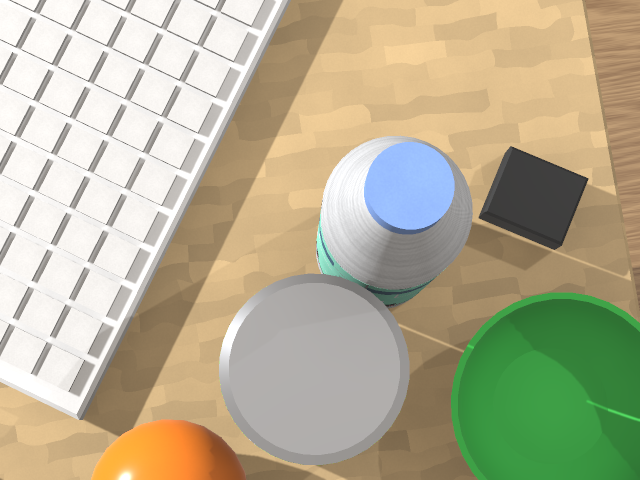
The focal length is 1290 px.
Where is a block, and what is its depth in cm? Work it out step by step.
Pixel: (533, 198)
Endpoints: (493, 182), (573, 214)
Size in pixels = sqrt((573 - 493)**2 + (214 - 182)**2) = 86 px
Physical size ~ 4.0 cm
Distance from the camera = focal length * physical size / size in pixels = 1290 * 4.0 / 86 = 60.0 cm
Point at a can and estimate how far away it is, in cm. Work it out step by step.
Pixel: (314, 369)
Endpoints: (314, 274), (314, 464)
Size in pixels = 464 - 274 = 190 px
Physical size ~ 7.3 cm
Distance from the camera = focal length * physical size / size in pixels = 1290 * 7.3 / 190 = 49.6 cm
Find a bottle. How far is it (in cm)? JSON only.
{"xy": [393, 217], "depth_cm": 43.5}
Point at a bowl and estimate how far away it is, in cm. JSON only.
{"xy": [551, 392], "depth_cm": 60.3}
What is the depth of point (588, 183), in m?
0.620
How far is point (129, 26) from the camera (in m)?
0.608
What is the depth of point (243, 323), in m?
0.498
